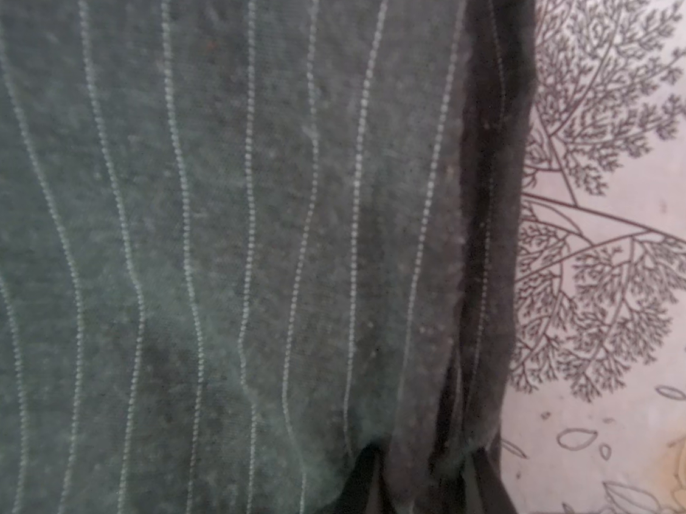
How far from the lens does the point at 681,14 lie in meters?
0.066

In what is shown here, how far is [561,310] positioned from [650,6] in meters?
0.060

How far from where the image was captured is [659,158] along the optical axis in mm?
71

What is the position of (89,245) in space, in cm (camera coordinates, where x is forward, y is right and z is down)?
(9.2, -4.8, -0.2)

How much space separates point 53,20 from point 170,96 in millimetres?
24

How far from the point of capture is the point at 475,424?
0.295 feet

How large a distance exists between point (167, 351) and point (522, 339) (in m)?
0.077

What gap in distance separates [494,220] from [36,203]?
0.091m

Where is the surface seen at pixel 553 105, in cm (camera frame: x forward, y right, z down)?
(7.8, 4.4, -3.0)

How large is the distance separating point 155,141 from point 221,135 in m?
0.012

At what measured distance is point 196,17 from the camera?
0.074 meters

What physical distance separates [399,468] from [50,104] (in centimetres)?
9.4

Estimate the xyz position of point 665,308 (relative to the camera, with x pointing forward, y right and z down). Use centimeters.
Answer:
(7.4, 6.7, 1.0)

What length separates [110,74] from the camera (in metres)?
0.080

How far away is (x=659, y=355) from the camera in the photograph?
3.00 inches

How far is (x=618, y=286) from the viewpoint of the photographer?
0.078m

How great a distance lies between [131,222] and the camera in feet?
0.287

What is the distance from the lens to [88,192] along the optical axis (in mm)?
88
